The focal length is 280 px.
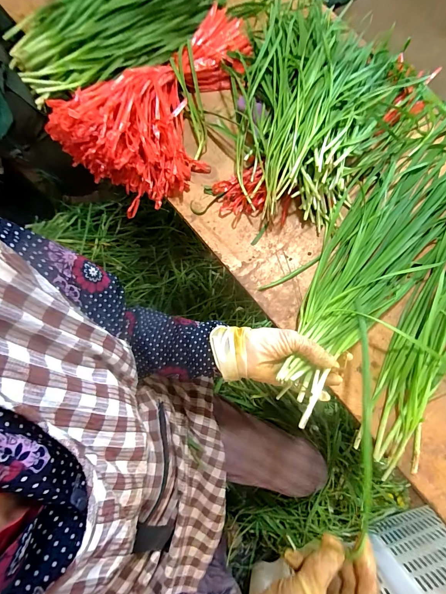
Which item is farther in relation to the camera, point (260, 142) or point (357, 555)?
point (260, 142)

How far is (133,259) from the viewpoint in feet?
3.15

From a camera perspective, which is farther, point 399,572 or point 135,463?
point 399,572

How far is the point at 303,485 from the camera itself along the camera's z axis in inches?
17.99

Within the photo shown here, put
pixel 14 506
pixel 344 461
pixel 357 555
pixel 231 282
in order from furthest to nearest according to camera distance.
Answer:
1. pixel 231 282
2. pixel 344 461
3. pixel 357 555
4. pixel 14 506

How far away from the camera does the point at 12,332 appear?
0.655 feet

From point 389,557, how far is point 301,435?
1.045 feet

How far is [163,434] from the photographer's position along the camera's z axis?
39.0cm

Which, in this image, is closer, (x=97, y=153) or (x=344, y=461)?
(x=97, y=153)

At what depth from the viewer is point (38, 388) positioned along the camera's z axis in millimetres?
199

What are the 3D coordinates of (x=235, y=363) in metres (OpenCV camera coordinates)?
(0.016, 0.077, 0.318)

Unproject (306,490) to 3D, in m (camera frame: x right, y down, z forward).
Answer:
(0.149, 0.343, 0.462)

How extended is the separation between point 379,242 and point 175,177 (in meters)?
0.32

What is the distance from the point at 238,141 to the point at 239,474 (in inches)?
21.65

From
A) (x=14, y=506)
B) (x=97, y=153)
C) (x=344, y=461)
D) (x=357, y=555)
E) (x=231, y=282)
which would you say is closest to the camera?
(x=14, y=506)

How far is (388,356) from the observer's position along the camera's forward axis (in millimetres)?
360

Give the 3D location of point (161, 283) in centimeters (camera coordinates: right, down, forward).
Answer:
(-20.2, -4.3, 100.5)

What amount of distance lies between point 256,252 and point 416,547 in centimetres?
70.2

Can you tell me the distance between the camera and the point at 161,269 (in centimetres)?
101.3

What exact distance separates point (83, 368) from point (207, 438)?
28.6 centimetres

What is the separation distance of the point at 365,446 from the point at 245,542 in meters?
0.78

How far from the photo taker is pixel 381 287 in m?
0.36

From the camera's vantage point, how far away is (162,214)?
108.2 centimetres
